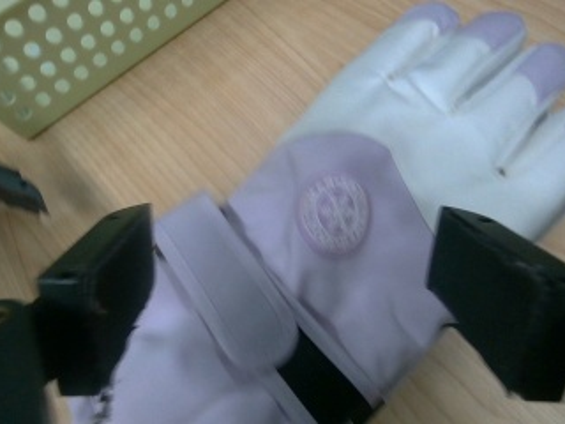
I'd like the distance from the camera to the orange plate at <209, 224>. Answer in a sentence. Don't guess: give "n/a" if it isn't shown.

n/a

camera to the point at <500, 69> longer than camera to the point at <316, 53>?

No.

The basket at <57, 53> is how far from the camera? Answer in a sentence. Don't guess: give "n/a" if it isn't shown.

The depth is 222 mm.

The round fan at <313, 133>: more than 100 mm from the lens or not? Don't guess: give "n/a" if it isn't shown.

n/a

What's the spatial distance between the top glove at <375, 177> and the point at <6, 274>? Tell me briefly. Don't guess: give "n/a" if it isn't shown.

approx 214 mm

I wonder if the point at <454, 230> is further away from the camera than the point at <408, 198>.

No.

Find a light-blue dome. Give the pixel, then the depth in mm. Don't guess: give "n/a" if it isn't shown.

n/a

